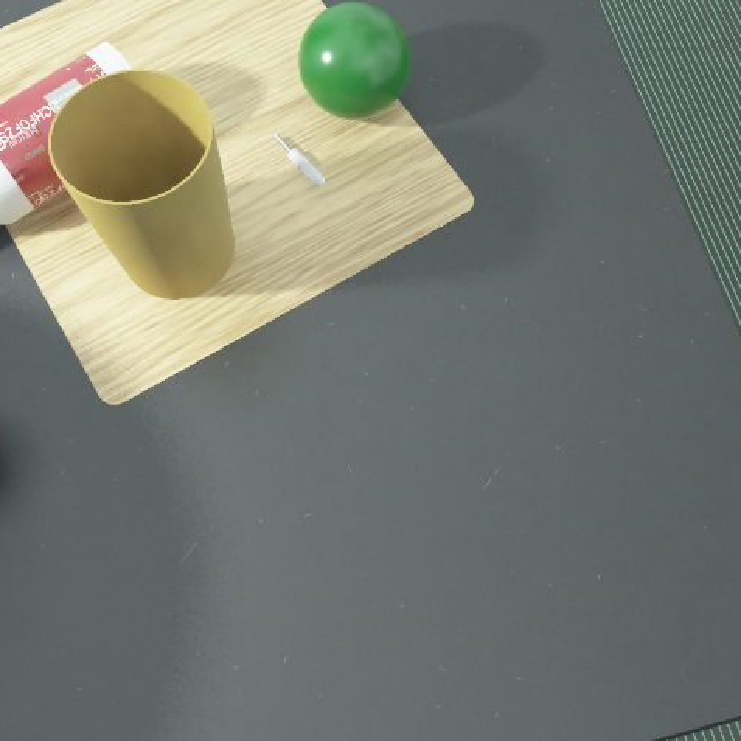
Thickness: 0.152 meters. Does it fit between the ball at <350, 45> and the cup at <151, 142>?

no

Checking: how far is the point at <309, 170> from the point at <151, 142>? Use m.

0.104 meters

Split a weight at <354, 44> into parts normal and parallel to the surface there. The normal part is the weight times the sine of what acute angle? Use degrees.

66°

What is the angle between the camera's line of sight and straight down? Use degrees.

23°

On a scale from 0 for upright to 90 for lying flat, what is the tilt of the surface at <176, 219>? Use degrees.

3°

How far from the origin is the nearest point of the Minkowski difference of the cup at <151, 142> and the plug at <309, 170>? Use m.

0.058 meters

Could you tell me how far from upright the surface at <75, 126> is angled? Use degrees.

2°

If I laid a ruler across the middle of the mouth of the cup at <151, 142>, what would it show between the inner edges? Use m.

0.081 meters

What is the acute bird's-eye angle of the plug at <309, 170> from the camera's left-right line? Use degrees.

51°

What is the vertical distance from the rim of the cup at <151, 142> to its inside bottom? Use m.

0.116 meters

